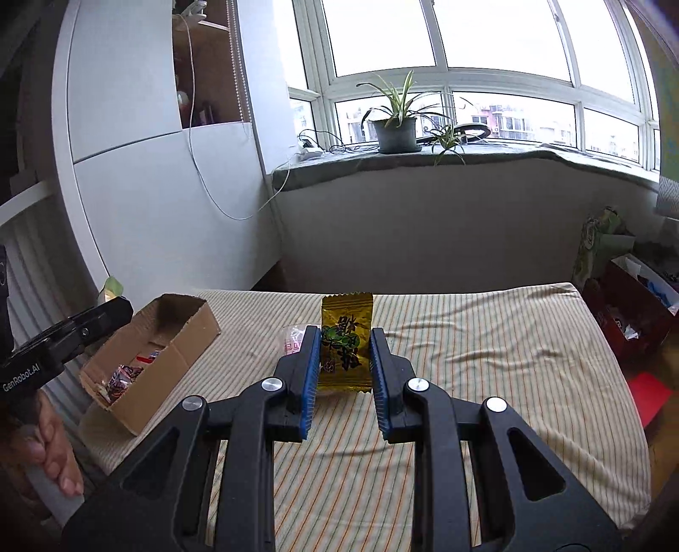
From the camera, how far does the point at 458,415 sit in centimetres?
6.5

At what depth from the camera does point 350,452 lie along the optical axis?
210 mm

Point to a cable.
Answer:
(205,187)

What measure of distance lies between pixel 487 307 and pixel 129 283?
0.66 m

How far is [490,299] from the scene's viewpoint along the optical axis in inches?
14.54

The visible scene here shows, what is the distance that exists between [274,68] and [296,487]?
1.22m

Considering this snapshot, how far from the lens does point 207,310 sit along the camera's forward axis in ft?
1.26

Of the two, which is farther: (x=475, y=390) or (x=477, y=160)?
(x=477, y=160)

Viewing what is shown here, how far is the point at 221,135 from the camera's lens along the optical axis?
633 millimetres

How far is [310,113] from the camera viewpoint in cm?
131.9

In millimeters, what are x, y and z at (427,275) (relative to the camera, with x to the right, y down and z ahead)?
(287, 23, 834)

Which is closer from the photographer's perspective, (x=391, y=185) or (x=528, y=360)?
(x=528, y=360)

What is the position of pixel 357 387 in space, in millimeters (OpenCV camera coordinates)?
(7, 52, 105)

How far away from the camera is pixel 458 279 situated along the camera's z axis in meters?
0.81

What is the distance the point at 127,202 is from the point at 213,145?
31.5 cm

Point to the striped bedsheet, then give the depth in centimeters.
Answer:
[488,361], 27.2 centimeters

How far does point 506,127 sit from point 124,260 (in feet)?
5.74

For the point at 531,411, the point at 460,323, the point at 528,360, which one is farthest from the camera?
the point at 460,323

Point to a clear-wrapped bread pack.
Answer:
(293, 338)

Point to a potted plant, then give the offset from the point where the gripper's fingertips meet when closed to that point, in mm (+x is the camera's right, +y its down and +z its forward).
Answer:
[397, 128], offset (175, -471, 586)

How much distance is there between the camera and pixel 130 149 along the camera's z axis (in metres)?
0.37

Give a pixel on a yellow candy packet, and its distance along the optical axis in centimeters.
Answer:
(346, 342), 11.4 centimeters
